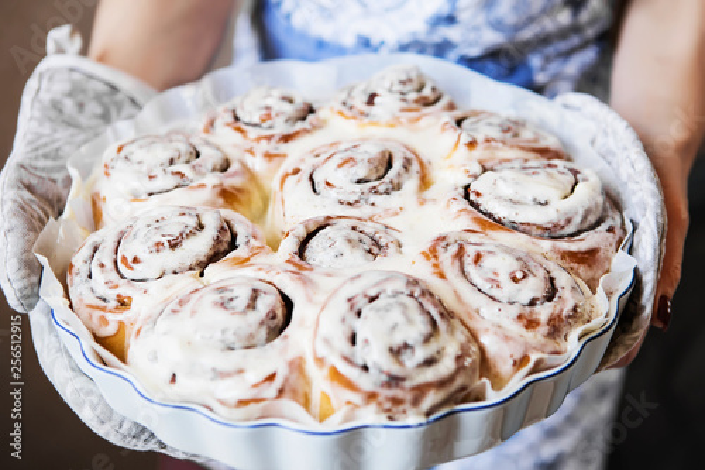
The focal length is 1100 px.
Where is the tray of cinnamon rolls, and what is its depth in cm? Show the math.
Pixel: (341, 261)
Endpoints: (45, 278), (629, 244)
Apparent span = sqrt((629 - 45)^2 + (278 - 244)^2) = 585 px
True span ≈ 28.4 cm
Distance from the camera = focal length * true span / apparent span = 1100 * 28.4 / 585 = 53.4 cm
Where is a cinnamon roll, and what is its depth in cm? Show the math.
Pixel: (148, 264)
Endpoints: (74, 306), (238, 215)
Apparent span = sqrt((238 - 74)^2 + (306 - 215)^2) = 188 px
True span ≈ 9.2 cm
Distance from the camera = focal length * true span / apparent span = 1100 * 9.2 / 188 = 53.8 cm
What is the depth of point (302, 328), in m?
0.500
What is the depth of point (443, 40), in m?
0.730
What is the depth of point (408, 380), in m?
0.479
